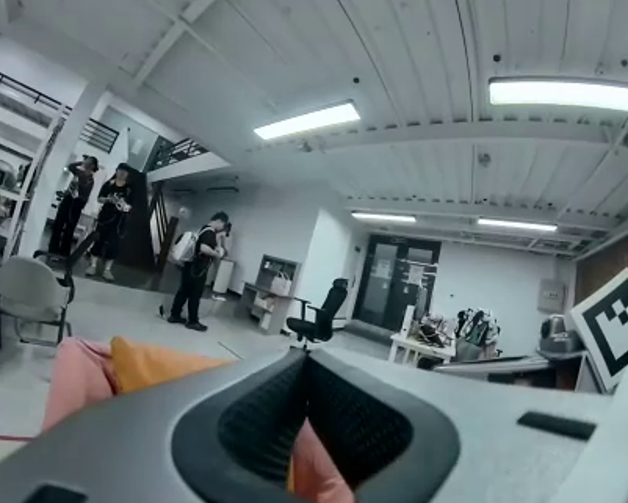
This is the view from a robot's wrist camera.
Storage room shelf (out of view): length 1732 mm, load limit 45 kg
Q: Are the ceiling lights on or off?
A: The ceiling lights are on.
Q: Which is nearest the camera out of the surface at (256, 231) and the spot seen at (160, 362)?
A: spot seen at (160, 362)
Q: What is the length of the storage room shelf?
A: The storage room shelf is 1732 mm long.
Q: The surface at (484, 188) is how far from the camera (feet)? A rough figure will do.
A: 9
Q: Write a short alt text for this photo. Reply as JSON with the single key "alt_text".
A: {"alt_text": "Wide-angle view of a bright indoor workspace with three people standing on the left, a swivel chair in the middle and double doors at the back."}
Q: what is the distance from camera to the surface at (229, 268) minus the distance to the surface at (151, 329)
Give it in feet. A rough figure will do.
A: 7
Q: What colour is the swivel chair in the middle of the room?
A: Black
